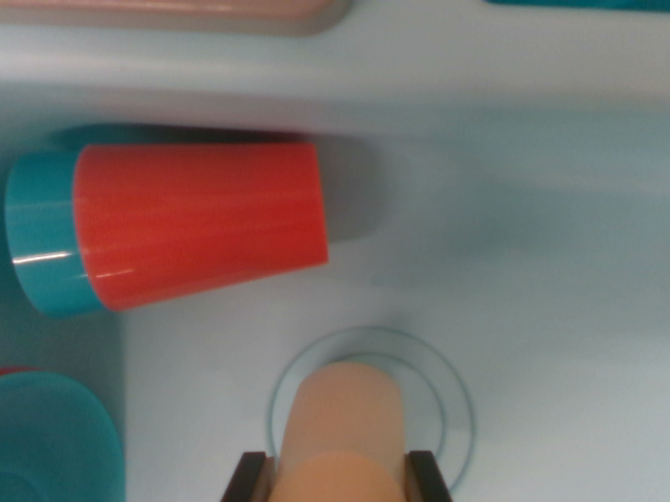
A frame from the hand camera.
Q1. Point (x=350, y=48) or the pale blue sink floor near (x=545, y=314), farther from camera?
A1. The pale blue sink floor near (x=545, y=314) lies farther out.

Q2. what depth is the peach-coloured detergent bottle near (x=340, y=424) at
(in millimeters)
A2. The camera is 132 mm from the peach-coloured detergent bottle near (x=340, y=424).

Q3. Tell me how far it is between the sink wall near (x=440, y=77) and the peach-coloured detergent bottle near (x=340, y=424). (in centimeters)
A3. Just about 7 cm.

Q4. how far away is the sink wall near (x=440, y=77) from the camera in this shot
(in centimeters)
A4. About 11 cm from the camera.

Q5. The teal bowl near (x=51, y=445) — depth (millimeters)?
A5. About 159 mm.

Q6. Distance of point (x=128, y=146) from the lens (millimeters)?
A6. 151 mm, roughly.

